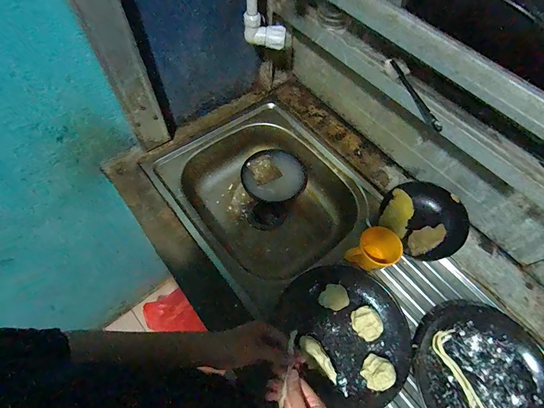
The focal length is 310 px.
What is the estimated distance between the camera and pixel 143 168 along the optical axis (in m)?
0.758

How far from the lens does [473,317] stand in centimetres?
61.3

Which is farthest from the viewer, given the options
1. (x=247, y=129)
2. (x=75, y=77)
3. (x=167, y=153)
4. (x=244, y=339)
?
(x=247, y=129)

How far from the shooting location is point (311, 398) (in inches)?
16.28

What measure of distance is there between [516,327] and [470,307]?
0.306 ft

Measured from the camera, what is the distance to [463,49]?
1.458ft

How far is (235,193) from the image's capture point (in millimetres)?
881

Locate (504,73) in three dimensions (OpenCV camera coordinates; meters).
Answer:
(0.320, -0.180, 0.423)

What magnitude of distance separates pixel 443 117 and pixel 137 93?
597 millimetres

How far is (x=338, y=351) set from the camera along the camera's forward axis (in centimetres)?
57.9

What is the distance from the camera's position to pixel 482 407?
545 millimetres

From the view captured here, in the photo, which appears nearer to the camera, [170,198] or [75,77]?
[75,77]

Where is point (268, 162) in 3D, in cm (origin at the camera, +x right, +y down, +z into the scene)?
(-1.0, -11.5, 85.7)

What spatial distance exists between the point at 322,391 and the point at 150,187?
558mm

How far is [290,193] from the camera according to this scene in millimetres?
869

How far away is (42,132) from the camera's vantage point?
1.958 ft

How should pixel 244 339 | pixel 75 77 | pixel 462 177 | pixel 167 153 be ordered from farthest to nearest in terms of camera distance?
pixel 167 153
pixel 462 177
pixel 75 77
pixel 244 339

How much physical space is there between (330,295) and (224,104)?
0.586 metres

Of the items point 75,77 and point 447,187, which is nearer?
point 75,77

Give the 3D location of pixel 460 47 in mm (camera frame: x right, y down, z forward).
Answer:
(274, -227, 446)

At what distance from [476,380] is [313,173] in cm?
57.2

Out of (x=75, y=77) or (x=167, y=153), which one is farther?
(x=167, y=153)

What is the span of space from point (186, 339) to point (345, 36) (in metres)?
0.629
